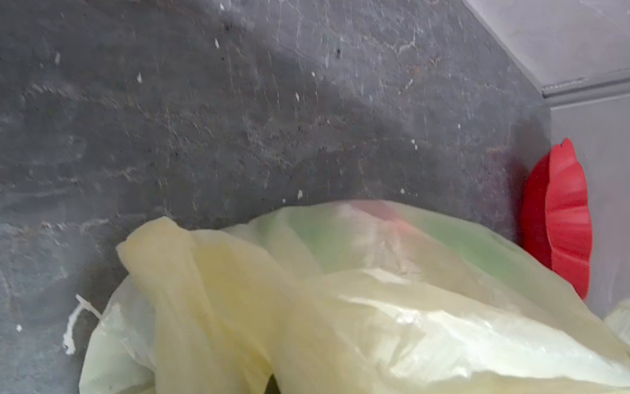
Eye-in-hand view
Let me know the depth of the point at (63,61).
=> about 0.182 m
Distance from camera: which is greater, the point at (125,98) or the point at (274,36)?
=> the point at (274,36)
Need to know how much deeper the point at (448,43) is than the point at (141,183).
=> about 0.263 m
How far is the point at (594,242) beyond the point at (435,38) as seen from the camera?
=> about 0.286 m
